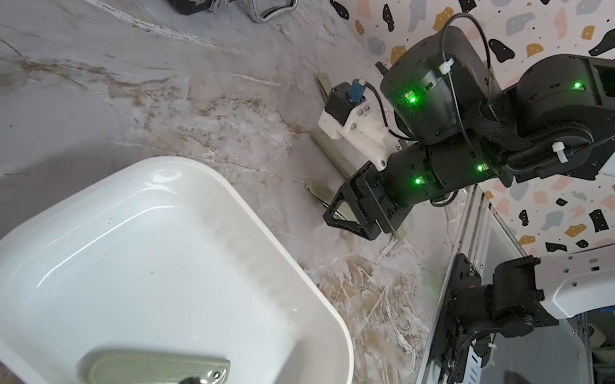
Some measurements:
Question: how far away is the surface at <97, 97> from the camera in this shot
Answer in cm. Number only.
Answer: 32.0

Question: Does the surface at <228, 86> sit beyond the 20 cm mark from the camera? Answer yes or no.
Answer: Yes

Question: Work out whether the surface at <103, 296> or the surface at <102, 72> is the more distant one.
Answer: surface at <102, 72>

Question: Depth check: which is nearer the camera, the surface at <177, 353> or the surface at <521, 63>?
Answer: surface at <177, 353>

Question: In this picture, how far from the camera is the surface at <505, 65> (cm)? Number only.
Answer: 53.5

Question: What's the distance between the surface at <102, 72> and the surface at <103, 296> (cm)? Number only.
Answer: 19.3

